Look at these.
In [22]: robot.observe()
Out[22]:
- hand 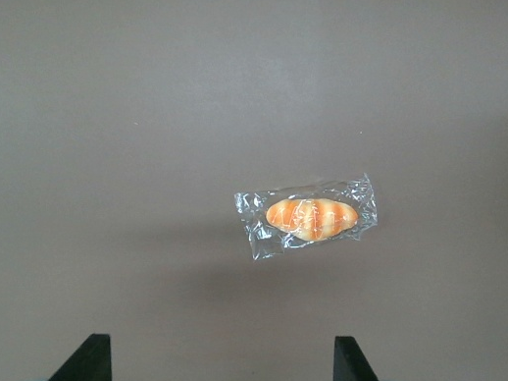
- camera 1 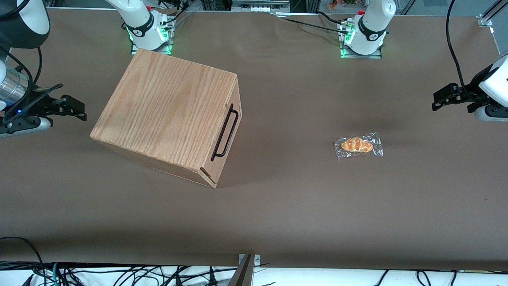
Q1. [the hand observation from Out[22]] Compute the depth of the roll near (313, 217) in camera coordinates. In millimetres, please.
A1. 539 millimetres.

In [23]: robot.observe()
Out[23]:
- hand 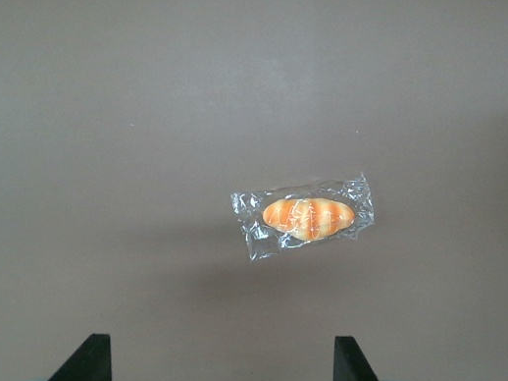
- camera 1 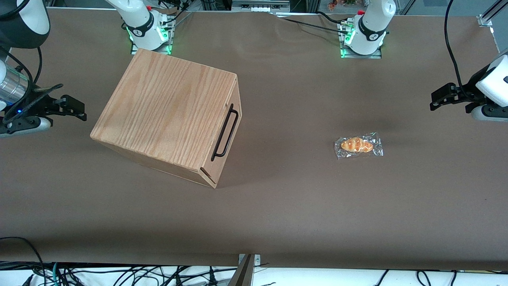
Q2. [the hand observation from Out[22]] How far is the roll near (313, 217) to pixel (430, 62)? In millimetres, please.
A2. 275 millimetres.

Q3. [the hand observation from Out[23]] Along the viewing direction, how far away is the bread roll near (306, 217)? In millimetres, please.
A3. 539 millimetres.

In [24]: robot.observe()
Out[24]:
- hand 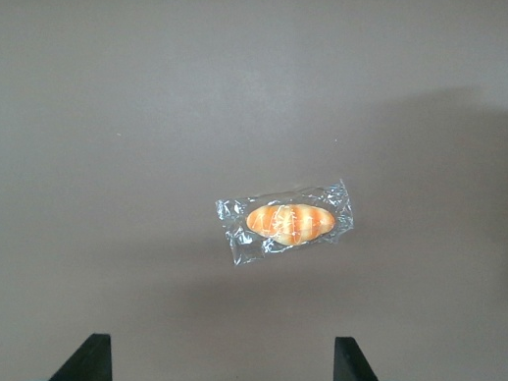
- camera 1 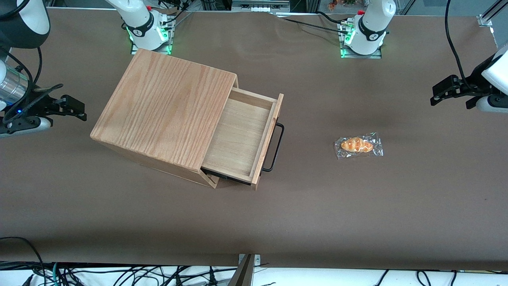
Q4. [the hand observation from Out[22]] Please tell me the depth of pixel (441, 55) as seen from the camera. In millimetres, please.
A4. 544 millimetres.

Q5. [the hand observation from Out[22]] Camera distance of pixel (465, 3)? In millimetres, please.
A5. 535 millimetres.

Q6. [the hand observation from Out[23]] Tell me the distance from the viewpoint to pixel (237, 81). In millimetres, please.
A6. 546 millimetres.

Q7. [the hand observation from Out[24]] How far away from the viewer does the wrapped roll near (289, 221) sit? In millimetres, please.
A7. 558 millimetres.

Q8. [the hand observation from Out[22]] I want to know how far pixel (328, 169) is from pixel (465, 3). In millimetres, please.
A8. 294 millimetres.

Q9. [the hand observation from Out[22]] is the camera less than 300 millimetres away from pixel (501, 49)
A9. No.

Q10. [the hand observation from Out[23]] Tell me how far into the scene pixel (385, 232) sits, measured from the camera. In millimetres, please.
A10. 570 millimetres.

